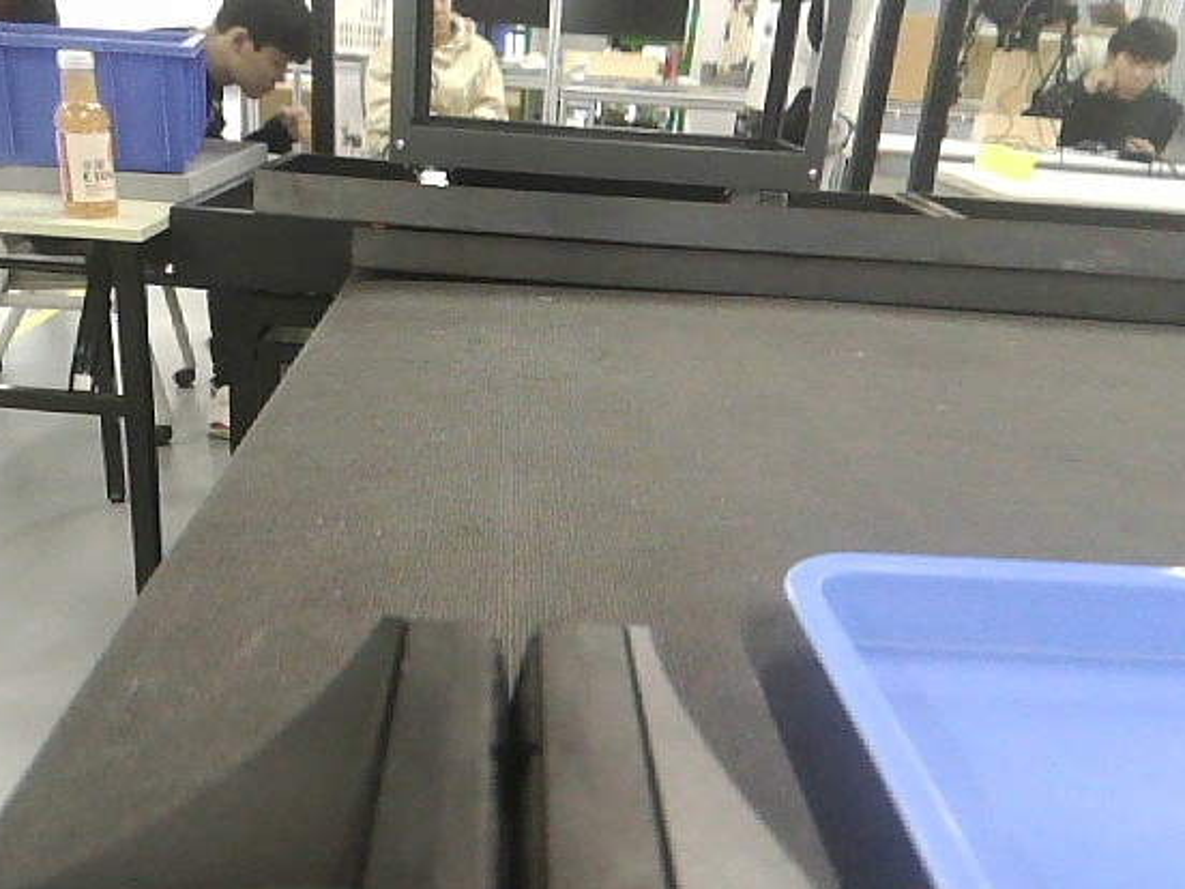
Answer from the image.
Query: Tell me how far into the scene the orange drink bottle sits, measured from the camera. Roughly is fine.
Result: 124 cm.
Query: What's the depth to the side table? Roughly is fine.
Result: 129 cm.
Query: how long is the orange drink bottle actually, not in the image
Roughly is fine.
Result: 18 cm.
Query: Check which of the blue tray and the deep blue bin is farther from the camera.
Result: The deep blue bin.
Query: How far does the side table sit from the blue tray? Roughly is fine.
Result: 127 cm.
